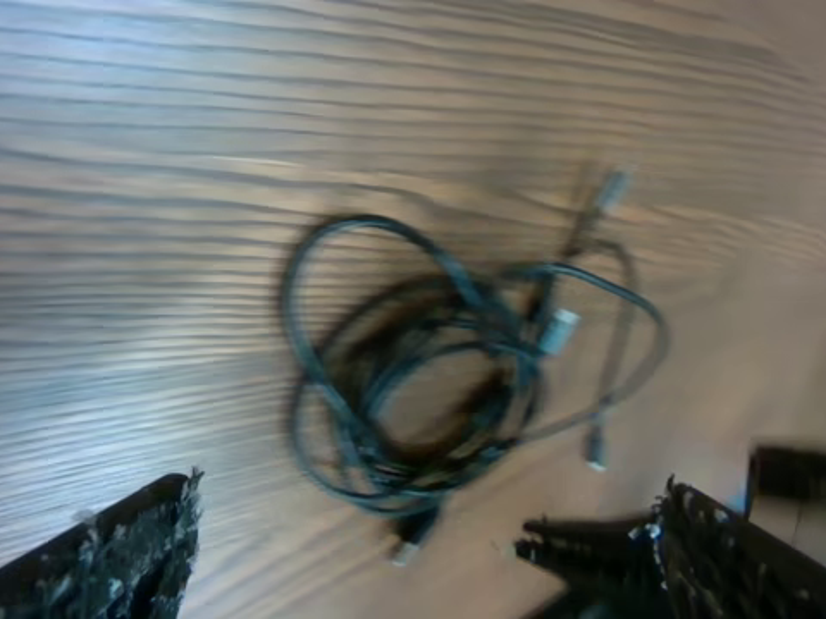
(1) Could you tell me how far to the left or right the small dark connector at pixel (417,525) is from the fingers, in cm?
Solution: Left 1.0 cm.
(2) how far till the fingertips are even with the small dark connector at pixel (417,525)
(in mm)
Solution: Roughly 166 mm.
